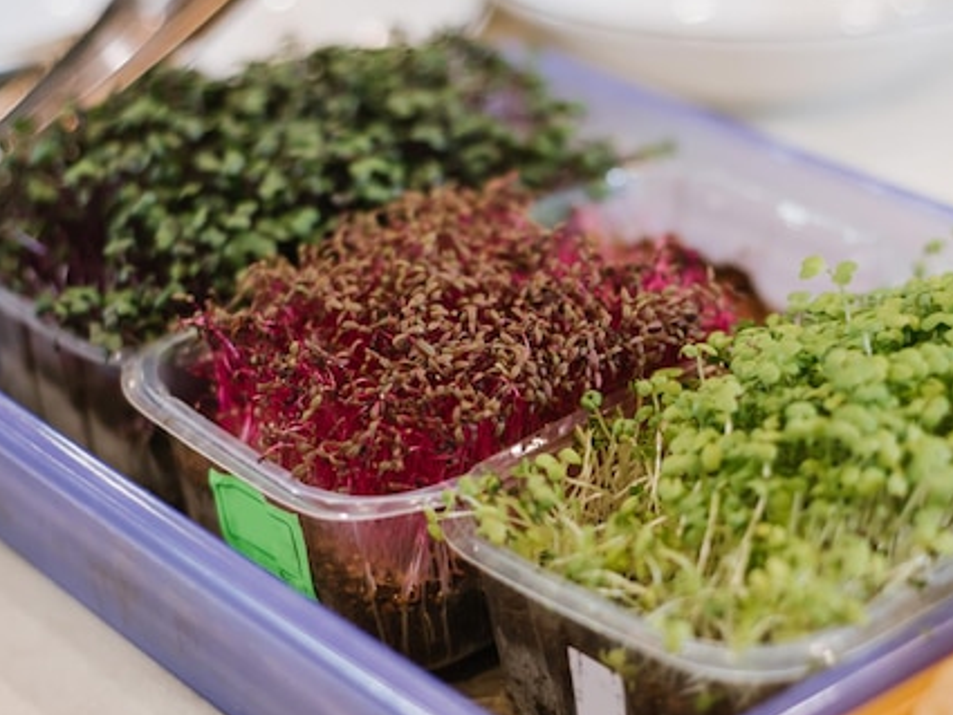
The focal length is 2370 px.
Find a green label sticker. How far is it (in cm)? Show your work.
Position in the image: (261, 532)
Endpoints: (211, 471), (317, 595)
Size in the image = √((317 - 211)² + (595 - 471)²) = 163 px
Real size ≈ 3.4 cm
Depth = focal length · real size / size in the image = 2370 · 3.4 / 163 = 49.4 cm
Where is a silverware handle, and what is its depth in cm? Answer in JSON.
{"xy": [193, 7], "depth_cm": 64.6}
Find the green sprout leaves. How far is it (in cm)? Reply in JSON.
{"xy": [252, 171], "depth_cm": 58.6}
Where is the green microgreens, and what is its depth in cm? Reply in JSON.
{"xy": [866, 442], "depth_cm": 42.7}
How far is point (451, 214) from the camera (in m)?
0.562
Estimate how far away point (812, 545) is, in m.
0.433
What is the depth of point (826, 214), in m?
0.615
